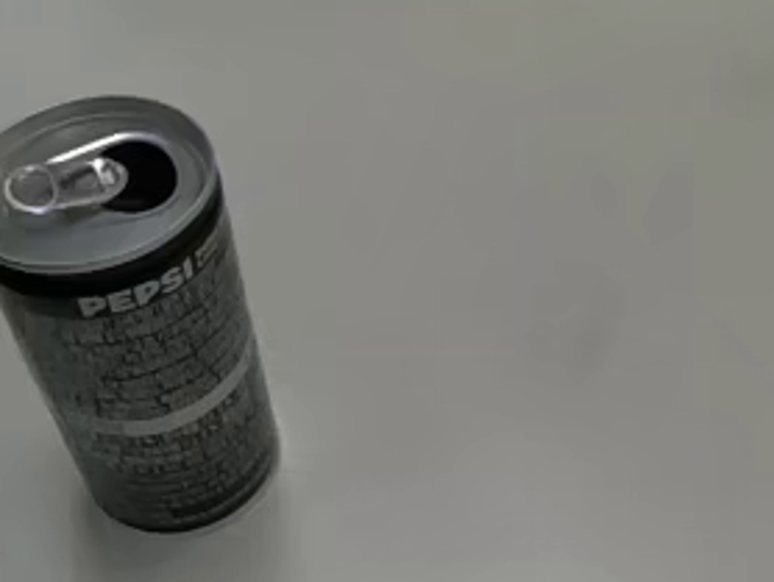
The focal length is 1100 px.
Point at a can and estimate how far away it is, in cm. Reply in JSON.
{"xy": [123, 321], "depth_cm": 21.9}
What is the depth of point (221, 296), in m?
0.24
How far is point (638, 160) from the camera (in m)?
0.38
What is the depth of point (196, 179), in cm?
22.3
